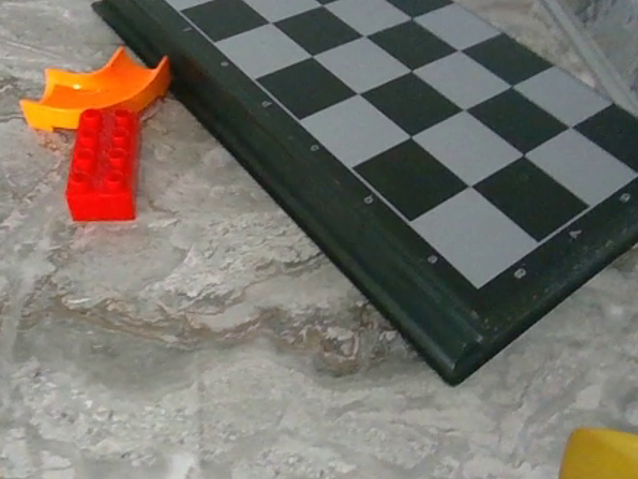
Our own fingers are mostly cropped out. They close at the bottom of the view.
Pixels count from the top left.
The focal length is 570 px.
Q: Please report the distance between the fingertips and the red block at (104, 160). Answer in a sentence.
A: The fingertips are 23.2 centimeters from the red block at (104, 160).
